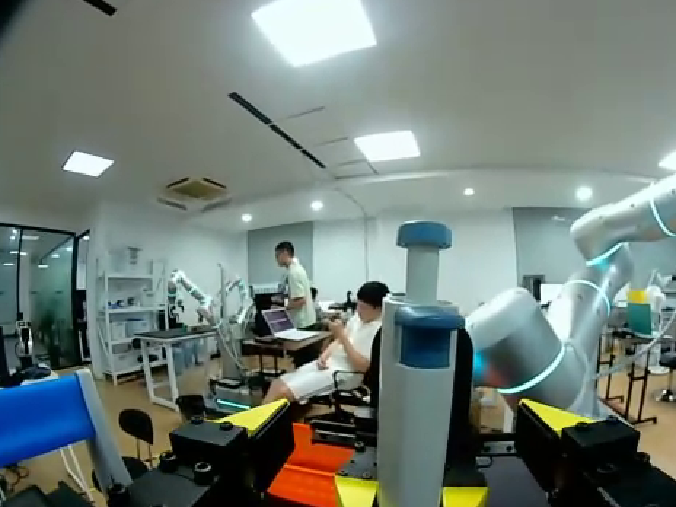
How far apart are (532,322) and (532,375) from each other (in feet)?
0.195

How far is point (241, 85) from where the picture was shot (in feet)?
6.627

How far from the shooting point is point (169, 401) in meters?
2.721

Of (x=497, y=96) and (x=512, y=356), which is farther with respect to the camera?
(x=497, y=96)

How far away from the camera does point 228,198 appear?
460.0 centimetres

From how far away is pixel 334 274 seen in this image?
5.739 meters

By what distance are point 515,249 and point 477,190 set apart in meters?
1.433

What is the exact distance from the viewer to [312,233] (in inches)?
236.55

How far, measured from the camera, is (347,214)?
18.162 ft

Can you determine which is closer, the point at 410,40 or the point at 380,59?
the point at 410,40

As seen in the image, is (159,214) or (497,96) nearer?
(497,96)

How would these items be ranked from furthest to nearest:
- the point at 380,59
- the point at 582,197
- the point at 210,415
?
the point at 582,197 > the point at 210,415 > the point at 380,59

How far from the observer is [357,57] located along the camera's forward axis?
179.5 cm

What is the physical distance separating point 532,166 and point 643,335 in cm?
249.1

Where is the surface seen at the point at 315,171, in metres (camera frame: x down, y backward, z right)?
(-1.032, -3.804, -0.308)

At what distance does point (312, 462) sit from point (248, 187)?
4143 millimetres

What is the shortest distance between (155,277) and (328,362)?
3.811 meters

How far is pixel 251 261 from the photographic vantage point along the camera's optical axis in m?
6.520

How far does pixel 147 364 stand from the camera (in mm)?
2758

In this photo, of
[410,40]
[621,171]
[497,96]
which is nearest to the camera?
[410,40]

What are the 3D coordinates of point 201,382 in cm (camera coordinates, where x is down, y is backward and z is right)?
(162.9, -363.3, -191.5)

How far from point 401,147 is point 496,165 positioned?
131.2 centimetres

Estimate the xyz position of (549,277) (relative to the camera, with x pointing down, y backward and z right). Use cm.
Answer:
(33.0, -433.9, 355.2)
